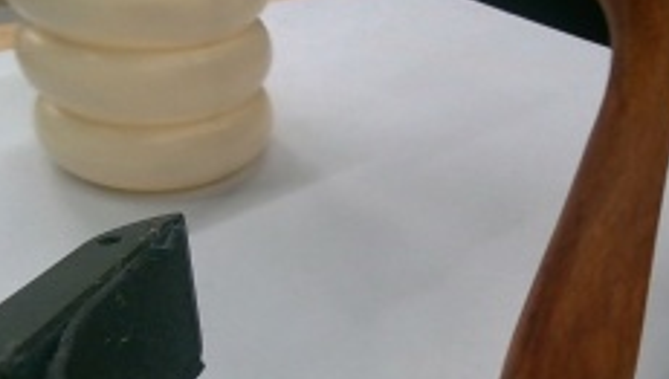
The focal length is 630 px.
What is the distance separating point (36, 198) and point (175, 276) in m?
0.23

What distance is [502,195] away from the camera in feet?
1.00

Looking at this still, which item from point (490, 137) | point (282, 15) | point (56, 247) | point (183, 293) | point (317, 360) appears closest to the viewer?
point (183, 293)

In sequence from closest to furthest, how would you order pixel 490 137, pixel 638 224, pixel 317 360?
pixel 638 224 < pixel 317 360 < pixel 490 137

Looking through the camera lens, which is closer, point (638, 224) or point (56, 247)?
point (638, 224)

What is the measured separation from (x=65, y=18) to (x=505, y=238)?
19.5 cm

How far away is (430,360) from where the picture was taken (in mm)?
216

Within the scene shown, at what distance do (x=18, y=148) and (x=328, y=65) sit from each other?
19.1 centimetres

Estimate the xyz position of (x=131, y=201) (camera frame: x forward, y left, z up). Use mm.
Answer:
(291, 86, -6)

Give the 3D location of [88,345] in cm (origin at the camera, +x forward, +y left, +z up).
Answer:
(7.1, 2.6, -1.7)

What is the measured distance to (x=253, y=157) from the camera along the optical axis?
0.31 meters

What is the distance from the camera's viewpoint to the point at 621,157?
0.402ft

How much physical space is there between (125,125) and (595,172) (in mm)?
206

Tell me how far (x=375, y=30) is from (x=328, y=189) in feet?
0.74

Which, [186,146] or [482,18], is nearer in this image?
[186,146]

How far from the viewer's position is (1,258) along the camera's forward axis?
0.26 m

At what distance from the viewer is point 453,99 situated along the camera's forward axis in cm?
39.5

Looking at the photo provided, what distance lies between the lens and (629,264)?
0.404 feet

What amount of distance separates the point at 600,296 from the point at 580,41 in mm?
421

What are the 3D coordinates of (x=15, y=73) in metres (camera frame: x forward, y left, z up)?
(0.391, 0.175, 0.064)

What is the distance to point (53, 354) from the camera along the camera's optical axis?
2.62 inches

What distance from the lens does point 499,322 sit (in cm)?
23.2

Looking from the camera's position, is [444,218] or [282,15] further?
[282,15]
